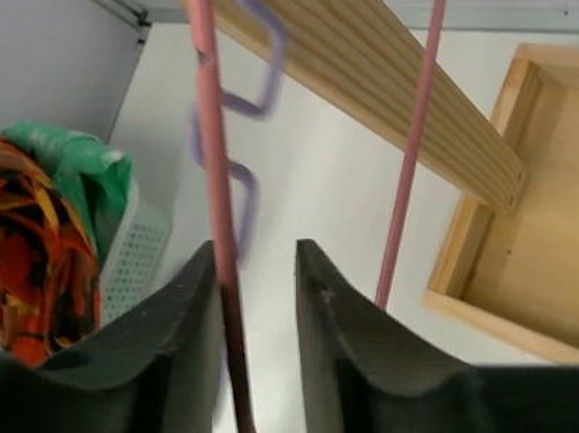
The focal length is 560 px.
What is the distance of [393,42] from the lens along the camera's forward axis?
245 millimetres

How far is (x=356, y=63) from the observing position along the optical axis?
0.228 metres

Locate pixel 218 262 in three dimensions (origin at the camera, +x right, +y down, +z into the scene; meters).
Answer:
(-0.016, 0.010, 0.126)

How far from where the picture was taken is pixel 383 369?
0.072 metres

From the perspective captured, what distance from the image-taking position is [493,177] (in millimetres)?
416

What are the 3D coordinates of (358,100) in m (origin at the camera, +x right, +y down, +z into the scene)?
(0.029, -0.050, 0.239)

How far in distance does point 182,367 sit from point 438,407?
0.048 m

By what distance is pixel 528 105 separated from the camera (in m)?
0.480

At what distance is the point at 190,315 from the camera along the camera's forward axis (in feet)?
0.313

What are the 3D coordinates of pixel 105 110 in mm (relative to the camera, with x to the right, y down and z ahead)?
(-299, -171, 887)

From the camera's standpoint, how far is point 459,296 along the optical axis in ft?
1.591

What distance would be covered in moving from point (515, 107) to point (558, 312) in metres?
0.167

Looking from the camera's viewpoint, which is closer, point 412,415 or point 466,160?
point 412,415

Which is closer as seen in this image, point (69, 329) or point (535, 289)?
point (535, 289)

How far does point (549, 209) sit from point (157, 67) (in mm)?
555

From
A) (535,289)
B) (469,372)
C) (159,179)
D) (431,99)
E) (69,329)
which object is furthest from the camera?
(159,179)

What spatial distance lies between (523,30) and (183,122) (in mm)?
421

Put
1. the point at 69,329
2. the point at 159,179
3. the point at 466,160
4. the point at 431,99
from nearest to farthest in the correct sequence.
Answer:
the point at 431,99 → the point at 466,160 → the point at 69,329 → the point at 159,179

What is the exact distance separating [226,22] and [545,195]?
38.5cm

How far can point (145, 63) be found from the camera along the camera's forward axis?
807mm

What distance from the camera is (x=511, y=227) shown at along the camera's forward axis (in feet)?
1.587

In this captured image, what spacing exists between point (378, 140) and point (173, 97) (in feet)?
1.044
